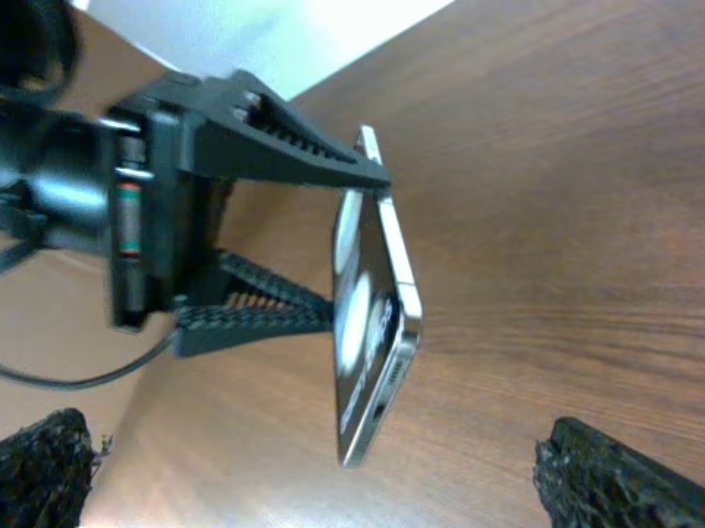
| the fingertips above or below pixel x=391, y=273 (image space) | Below. |
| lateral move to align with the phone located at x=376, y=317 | Right by 16 mm. |
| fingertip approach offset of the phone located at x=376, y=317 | 51 mm. |
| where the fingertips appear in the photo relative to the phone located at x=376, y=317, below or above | Below. |
